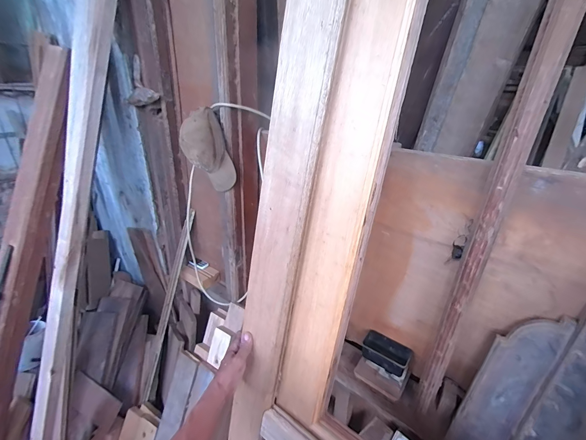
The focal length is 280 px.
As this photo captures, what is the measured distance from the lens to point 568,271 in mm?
582

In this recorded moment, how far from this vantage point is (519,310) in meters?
0.68

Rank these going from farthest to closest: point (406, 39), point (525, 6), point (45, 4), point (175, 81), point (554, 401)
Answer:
point (45, 4) → point (175, 81) → point (554, 401) → point (525, 6) → point (406, 39)

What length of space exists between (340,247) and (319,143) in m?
0.19

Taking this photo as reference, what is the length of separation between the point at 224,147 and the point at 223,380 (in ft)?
2.14

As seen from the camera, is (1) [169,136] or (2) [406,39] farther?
(1) [169,136]

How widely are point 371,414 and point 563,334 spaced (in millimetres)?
744

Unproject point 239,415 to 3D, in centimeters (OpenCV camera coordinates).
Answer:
(-13.4, 49.2, 70.1)

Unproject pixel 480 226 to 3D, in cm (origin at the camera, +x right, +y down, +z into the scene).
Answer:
(36.9, 1.3, 54.8)

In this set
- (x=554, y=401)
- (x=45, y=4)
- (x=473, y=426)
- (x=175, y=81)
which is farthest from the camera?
(x=45, y=4)

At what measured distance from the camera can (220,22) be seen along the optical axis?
774 mm

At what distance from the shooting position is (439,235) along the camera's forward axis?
73.1 centimetres

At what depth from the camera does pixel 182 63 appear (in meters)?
1.10

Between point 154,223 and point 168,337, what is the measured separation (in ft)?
2.09

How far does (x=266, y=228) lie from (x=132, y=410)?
4.426 ft

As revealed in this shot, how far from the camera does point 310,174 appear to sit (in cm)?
48.6

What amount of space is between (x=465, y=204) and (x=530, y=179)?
0.13m

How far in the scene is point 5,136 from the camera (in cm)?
162.4

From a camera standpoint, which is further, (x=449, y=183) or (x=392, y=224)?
(x=392, y=224)

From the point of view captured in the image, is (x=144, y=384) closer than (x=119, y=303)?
Yes

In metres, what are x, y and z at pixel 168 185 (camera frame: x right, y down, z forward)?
(-0.576, -0.160, 1.292)

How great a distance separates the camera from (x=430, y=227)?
0.74 meters

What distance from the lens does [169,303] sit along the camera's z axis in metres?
1.35
